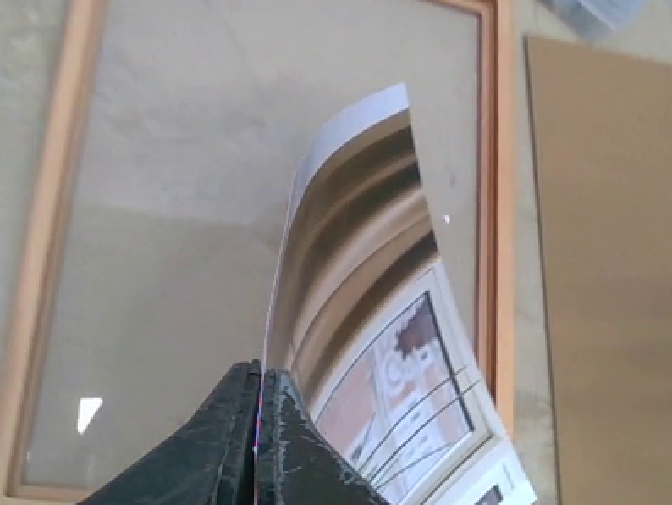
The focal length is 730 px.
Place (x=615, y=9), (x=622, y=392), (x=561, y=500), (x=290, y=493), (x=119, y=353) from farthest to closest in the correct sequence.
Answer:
(x=615, y=9) > (x=622, y=392) > (x=561, y=500) > (x=119, y=353) > (x=290, y=493)

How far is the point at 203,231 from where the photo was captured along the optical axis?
479 millimetres

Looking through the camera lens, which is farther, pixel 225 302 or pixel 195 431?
pixel 225 302

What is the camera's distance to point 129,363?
44.2cm

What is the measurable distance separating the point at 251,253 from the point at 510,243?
0.203 meters

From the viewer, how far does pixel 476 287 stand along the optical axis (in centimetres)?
54.3

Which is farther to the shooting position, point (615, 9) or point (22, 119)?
point (615, 9)

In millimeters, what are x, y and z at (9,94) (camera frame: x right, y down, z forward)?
(-209, -101, 455)

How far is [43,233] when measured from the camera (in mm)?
439

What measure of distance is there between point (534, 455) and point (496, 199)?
19.1 centimetres

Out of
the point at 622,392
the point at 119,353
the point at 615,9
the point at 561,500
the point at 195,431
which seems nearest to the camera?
the point at 195,431

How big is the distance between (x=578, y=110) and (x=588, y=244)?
11.8 centimetres

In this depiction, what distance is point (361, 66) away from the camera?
556 millimetres

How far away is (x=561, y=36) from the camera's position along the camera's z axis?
0.638m

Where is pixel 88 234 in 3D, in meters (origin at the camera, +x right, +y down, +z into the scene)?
(-0.156, -0.011, 0.452)

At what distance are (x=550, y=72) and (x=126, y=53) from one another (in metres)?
0.350

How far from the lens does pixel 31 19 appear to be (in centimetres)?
47.3

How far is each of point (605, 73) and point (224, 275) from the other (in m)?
0.390

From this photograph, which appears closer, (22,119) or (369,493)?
(369,493)

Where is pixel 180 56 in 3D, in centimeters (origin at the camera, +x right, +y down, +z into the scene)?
(-10.9, -13.6, 50.4)

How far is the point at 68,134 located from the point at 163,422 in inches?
7.55

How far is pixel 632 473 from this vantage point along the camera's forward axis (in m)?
0.551

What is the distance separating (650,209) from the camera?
62.5 cm
